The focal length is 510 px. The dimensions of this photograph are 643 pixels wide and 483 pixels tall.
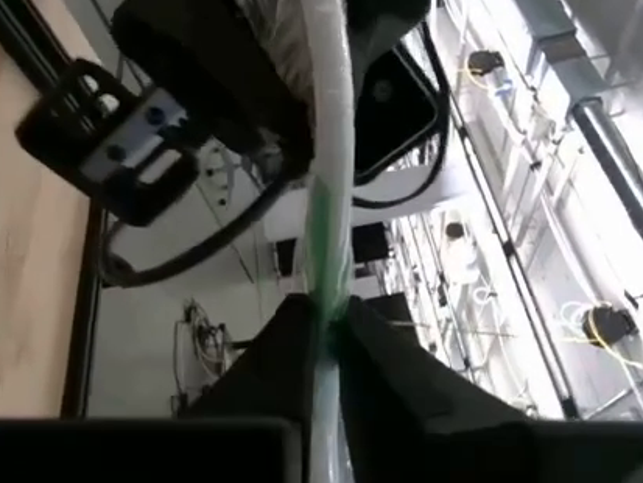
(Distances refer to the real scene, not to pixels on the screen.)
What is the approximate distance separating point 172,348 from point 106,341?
2.602 feet

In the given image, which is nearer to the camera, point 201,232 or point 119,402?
point 119,402

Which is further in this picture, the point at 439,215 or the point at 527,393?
the point at 439,215

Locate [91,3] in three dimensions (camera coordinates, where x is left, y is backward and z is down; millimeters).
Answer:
(1289, -2678, -1329)

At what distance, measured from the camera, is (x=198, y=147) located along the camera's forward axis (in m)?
0.185

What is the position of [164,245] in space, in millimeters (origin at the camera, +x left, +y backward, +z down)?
(1035, -3241, 26)

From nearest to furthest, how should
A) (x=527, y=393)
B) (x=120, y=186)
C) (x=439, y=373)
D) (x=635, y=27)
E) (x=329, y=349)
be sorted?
(x=439, y=373) → (x=329, y=349) → (x=120, y=186) → (x=635, y=27) → (x=527, y=393)

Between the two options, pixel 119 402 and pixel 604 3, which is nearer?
pixel 119 402

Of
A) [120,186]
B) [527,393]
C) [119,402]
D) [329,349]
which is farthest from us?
[527,393]

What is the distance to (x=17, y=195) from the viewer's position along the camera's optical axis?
0.476 meters

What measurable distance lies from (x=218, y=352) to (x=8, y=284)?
134.13 inches

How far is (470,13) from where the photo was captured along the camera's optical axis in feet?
16.325

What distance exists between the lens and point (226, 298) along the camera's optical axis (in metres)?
4.438

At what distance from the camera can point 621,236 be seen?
3.665m

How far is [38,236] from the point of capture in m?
0.498

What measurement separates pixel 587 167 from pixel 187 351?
10.453 ft

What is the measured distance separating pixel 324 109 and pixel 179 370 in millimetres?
3272

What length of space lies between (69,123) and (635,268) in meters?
4.063

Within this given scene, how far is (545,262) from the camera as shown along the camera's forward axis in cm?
453.1

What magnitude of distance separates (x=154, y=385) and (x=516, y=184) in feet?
11.789

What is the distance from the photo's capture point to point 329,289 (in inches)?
3.94

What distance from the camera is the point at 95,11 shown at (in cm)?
272.8

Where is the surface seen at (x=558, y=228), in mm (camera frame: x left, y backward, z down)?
(-1888, -4236, -109)
